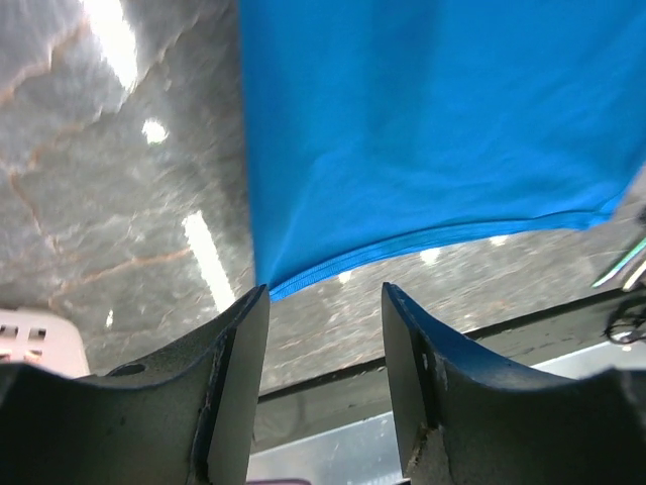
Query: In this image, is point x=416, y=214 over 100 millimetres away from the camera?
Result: Yes.
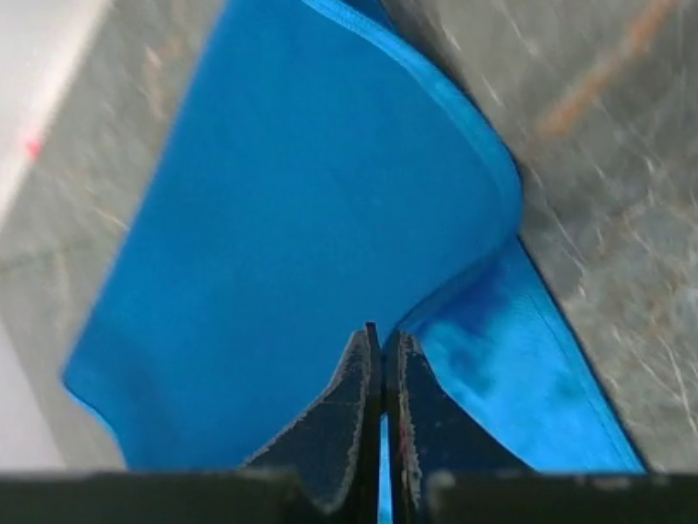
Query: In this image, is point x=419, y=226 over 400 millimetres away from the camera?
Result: No.
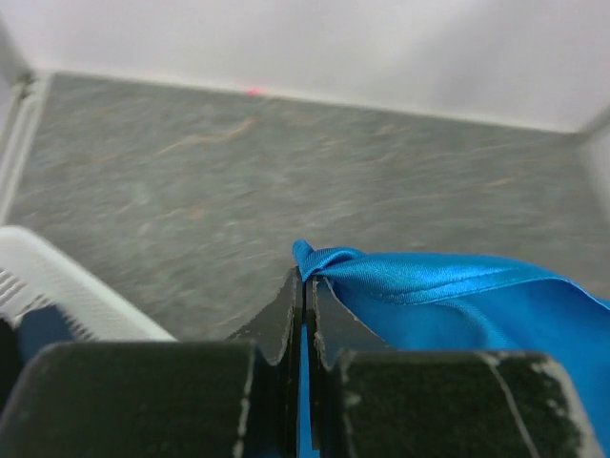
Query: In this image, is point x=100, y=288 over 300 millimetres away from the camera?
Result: Yes.
